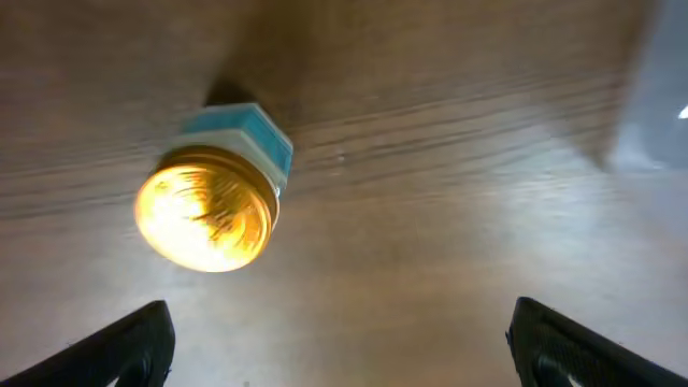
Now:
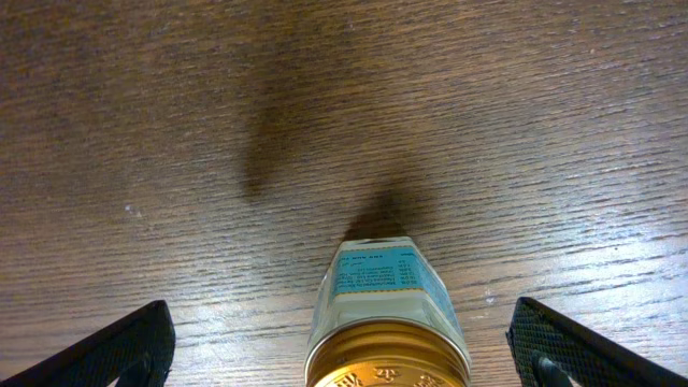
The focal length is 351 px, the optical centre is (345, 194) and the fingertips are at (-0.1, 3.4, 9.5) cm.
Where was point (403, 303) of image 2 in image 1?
[225, 137]
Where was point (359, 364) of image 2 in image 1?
[177, 168]
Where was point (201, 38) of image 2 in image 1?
out of view
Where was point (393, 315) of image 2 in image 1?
[215, 143]
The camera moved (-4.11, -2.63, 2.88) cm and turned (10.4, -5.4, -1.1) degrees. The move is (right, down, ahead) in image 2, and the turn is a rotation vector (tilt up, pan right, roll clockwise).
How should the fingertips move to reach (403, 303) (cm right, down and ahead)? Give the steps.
Match in image 1: (225, 137)
Lens distortion: small
Corrected for the turn = (225, 137) rotated by (-10.4, 5.4, 1.1) degrees = (263, 200)
Disparity in x = 263 - 403 = -140 px
Pixels from centre = 263 - 345 = -82 px
Depth = (focal length × move right - pixels from centre × move ahead) / disparity = (351 × (-4.11) - (-82) × 2.88) / (-140) = (-1442.61 - (-236.16)) / (-140) = -1206.45 / (-140) = 8.6 cm
Right of the camera = (x - centre x) × depth / focal length = (403 - 345) × 8.6 / 351 = 1.4 cm
Down from the camera = (y - centre y) × depth / focal length = (303 - 194) × 8.6 / 351 = 2.7 cm
From the fingertips = (right, down, depth) - fingertips = (1.4, 2.7, 8.6) - (-0.1, 3.4, 9.5) = (1.5, -0.7, -0.9) cm
Between the fingers? maybe
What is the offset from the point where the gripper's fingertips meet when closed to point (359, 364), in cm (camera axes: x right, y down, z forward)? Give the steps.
Match in image 1: (177, 168)
Lens distortion: small
Corrected for the turn = (177, 168) rotated by (-10.4, 5.4, 1.1) degrees = (216, 229)
Disparity in x = 216 - 359 = -143 px
Pixels from centre = 216 - 345 = -129 px
Depth = (focal length × move right - pixels from centre × move ahead) / disparity = (351 × (-4.11) - (-129) × 2.88) / (-143) = (-1442.61 - (-371.52)) / (-143) = -1071.09 / (-143) = 7.5 cm
Right of the camera = (x - centre x) × depth / focal length = (359 - 345) × 7.5 / 351 = 0.3 cm
Down from the camera = (y - centre y) × depth / focal length = (364 - 194) × 7.5 / 351 = 3.6 cm
From the fingertips = (right, down, depth) - fingertips = (0.3, 3.6, 7.5) - (-0.1, 3.4, 9.5) = (0.4, 0.2, -2.0) cm
Between the fingers? yes
